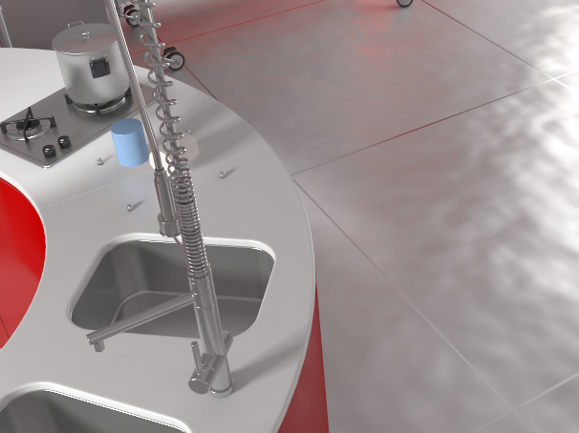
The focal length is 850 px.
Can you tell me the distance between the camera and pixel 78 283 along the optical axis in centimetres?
191

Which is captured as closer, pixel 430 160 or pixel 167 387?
pixel 167 387

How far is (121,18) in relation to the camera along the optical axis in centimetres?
507

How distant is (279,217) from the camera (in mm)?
2033

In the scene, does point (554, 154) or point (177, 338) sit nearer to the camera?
point (177, 338)

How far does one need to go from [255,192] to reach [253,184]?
32 millimetres

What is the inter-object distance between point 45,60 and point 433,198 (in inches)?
63.0

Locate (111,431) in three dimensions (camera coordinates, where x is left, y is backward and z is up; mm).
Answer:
(347, -1700, -421)

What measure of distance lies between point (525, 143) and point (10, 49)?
217 cm

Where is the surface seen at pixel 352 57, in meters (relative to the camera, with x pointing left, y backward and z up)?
(-0.33, -4.49, 0.85)

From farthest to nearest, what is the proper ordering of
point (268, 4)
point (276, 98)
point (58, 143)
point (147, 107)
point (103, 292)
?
point (268, 4), point (276, 98), point (147, 107), point (58, 143), point (103, 292)

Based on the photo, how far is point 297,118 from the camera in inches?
159

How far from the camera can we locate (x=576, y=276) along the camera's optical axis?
3.04 metres

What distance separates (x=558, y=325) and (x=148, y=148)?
152 cm

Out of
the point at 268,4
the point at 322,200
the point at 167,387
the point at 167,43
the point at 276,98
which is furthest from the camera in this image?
the point at 268,4

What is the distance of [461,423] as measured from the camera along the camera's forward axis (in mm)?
2582

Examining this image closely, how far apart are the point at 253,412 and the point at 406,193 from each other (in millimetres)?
2064

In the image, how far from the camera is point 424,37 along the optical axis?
15.1 ft

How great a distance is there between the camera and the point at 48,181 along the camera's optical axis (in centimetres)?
223

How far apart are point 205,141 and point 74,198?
15.1 inches

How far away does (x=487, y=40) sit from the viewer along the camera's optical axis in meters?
4.53

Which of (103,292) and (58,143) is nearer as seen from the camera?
(103,292)

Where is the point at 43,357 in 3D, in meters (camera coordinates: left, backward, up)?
(0.49, -1.74, -0.28)
